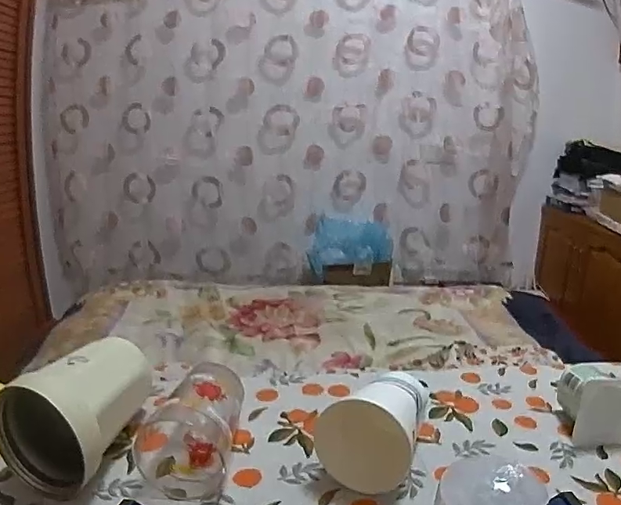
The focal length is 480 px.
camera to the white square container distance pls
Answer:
Estimated at 34 centimeters.
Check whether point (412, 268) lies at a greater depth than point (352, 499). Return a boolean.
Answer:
True
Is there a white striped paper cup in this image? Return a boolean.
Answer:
True
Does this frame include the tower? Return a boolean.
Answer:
False
